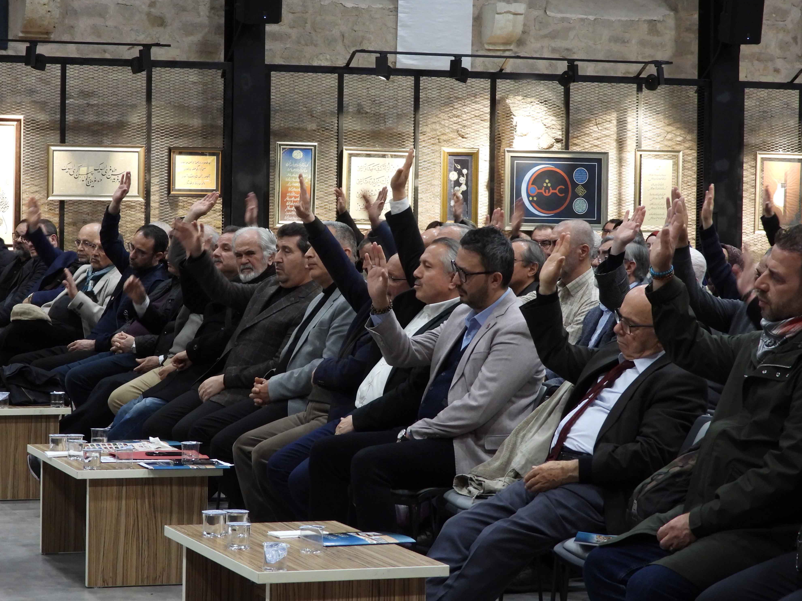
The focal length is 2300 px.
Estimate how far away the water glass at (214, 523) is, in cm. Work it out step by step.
Edges: (214, 509), (214, 537)
True size: about 8.2 cm
Size in pixels = 537 - 509 = 28 px
Distance from the camera = focal length * true size / size in pixels = 2300 * 8.2 / 28 = 673.6 cm
